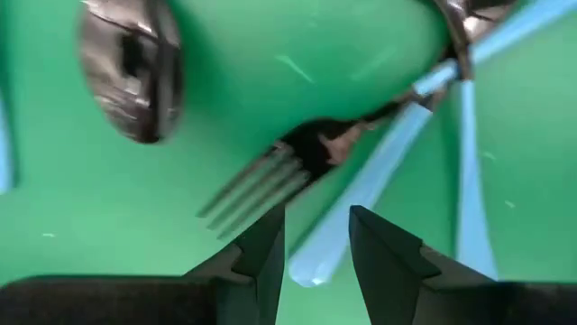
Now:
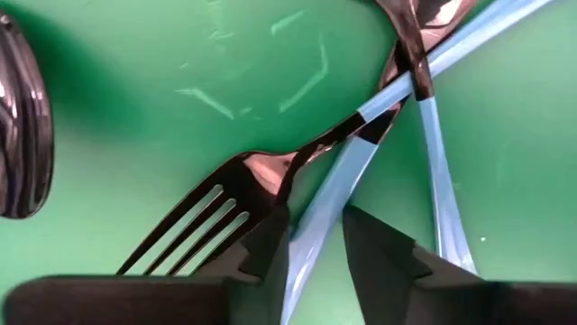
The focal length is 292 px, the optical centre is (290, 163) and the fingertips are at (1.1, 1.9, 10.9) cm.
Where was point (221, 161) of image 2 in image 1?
[296, 122]
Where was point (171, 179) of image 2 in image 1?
[255, 134]
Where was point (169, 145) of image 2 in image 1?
[259, 105]
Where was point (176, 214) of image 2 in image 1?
[251, 167]
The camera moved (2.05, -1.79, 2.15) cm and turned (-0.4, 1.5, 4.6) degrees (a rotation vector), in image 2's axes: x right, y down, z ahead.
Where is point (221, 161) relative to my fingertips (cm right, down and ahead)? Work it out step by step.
In image 1: (296, 122)
Lens distortion: small
With the camera's turn undone = (296, 122) rotated by (0.4, -1.5, -4.6) degrees = (285, 120)
Disparity in x = 285 - 221 = 64 px
Pixels from centre = 285 - 290 = -5 px
Depth = (focal length × move right - pixels from centre × move ahead) / disparity = (292 × 2.05 - (-5) × 2.15) / 64 = (598.6 - (-10.75)) / 64 = 609.35 / 64 = 9.5 cm
Right of the camera = (x - centre x) × depth / focal length = (221 - 290) × 9.5 / 292 = -2.2 cm
Down from the camera = (y - centre y) × depth / focal length = (161 - 163) × 9.5 / 292 = -0.1 cm
Offset = (right, down, depth) - fingertips = (-2.2, -0.1, 9.5) - (1.1, 1.9, 10.9) = (-3.3, -2.0, -1.4) cm
Between the fingers? no
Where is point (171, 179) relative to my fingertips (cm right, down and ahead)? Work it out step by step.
In image 1: (255, 134)
Lens distortion: small
With the camera's turn undone = (255, 134) rotated by (0.4, -1.5, -4.6) degrees = (245, 135)
Disparity in x = 245 - 171 = 74 px
Pixels from centre = 245 - 290 = -45 px
Depth = (focal length × move right - pixels from centre × move ahead) / disparity = (292 × 2.05 - (-45) × 2.15) / 74 = (598.6 - (-96.75)) / 74 = 695.35 / 74 = 9.4 cm
Right of the camera = (x - centre x) × depth / focal length = (171 - 290) × 9.4 / 292 = -3.8 cm
Down from the camera = (y - centre y) × depth / focal length = (179 - 163) × 9.4 / 292 = 0.5 cm
Offset = (right, down, depth) - fingertips = (-3.8, 0.5, 9.4) - (1.1, 1.9, 10.9) = (-4.9, -1.4, -1.5) cm
Between the fingers? maybe
